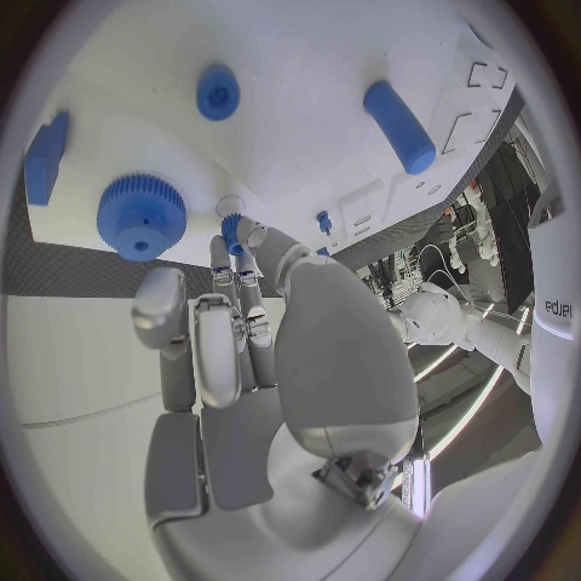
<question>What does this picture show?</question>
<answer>A grey and white robotic hand holds a small blue part against a white board fitted with other blue parts, with more robotic equipment in the background.</answer>
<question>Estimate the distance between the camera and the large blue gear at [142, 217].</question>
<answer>approximately 69 millimeters</answer>
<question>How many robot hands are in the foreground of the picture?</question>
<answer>One</answer>
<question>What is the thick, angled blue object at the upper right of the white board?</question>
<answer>A blue cylindrical peg</answer>
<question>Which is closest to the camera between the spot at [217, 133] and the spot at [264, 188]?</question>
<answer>the spot at [217, 133]</answer>
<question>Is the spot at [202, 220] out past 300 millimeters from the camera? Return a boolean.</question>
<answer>false</answer>
